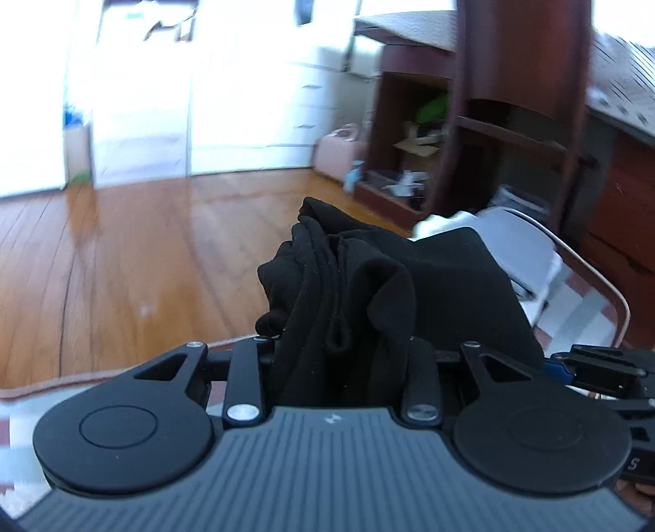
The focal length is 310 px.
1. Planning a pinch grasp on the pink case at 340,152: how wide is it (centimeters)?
29.3 cm
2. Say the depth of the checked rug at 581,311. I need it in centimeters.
53.0 cm
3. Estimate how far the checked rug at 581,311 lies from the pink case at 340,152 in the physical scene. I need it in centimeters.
114.7 cm
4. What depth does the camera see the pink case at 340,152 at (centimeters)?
133.6 cm
